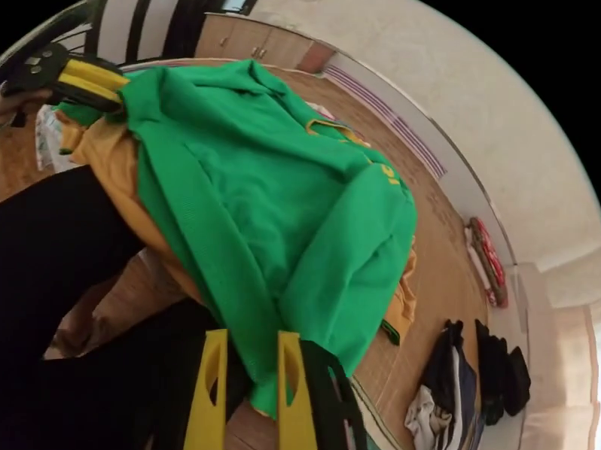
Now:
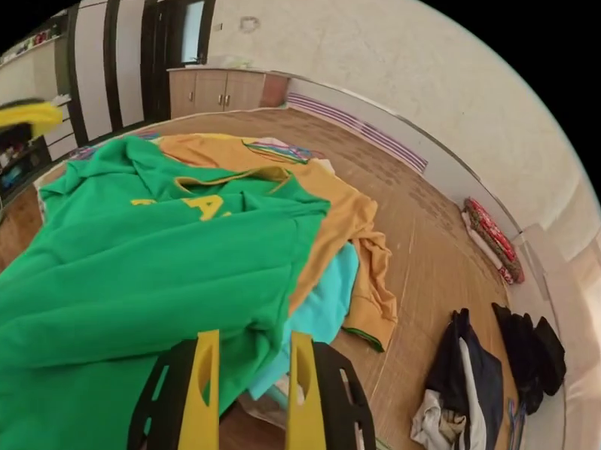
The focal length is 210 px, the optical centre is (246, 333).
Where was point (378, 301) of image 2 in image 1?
[403, 299]
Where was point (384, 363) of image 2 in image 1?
[397, 356]
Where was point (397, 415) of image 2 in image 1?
[398, 403]
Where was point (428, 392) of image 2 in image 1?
[423, 387]
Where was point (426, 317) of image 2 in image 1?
[428, 320]
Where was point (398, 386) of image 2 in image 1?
[403, 378]
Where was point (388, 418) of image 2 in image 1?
[392, 404]
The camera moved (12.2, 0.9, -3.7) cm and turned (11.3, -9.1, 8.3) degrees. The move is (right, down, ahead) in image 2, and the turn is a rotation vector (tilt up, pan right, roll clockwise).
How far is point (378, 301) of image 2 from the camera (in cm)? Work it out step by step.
In image 1: (403, 299)
Lens distortion: too large to triangulate
Estimated depth ≈ 36.6 cm
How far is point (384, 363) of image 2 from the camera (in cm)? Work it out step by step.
In image 1: (397, 356)
Lens distortion: too large to triangulate
Estimated depth ≈ 35.4 cm
